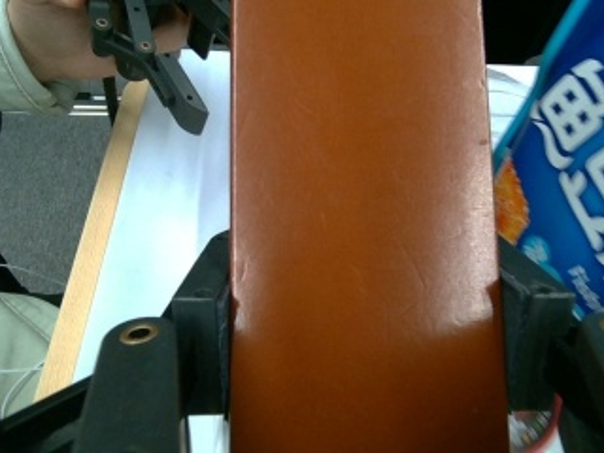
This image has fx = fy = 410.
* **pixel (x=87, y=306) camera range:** 283 mm.
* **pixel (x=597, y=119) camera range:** 167 mm.
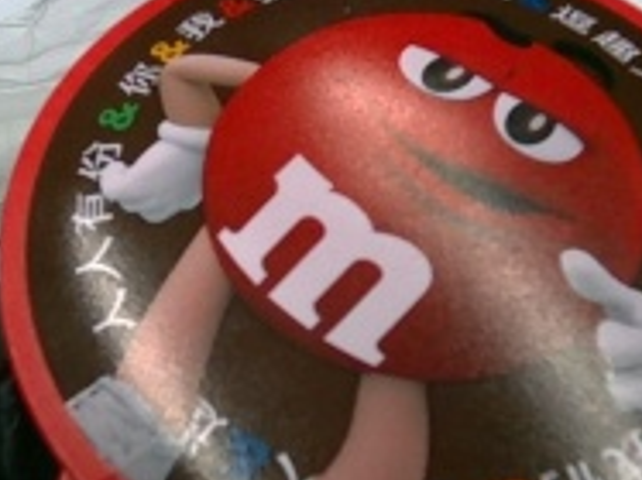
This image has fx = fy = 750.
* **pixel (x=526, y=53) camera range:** 86 mm.
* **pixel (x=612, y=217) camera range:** 75 mm.
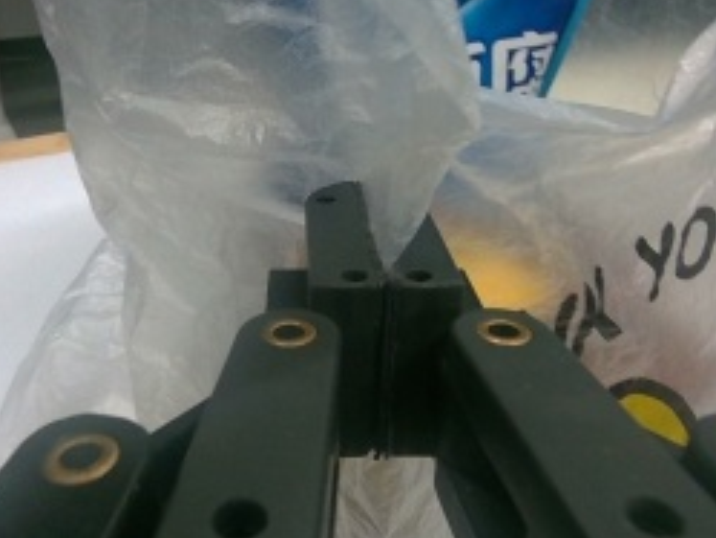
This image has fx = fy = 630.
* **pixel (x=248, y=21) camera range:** 144 mm.
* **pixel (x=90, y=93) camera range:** 157 mm.
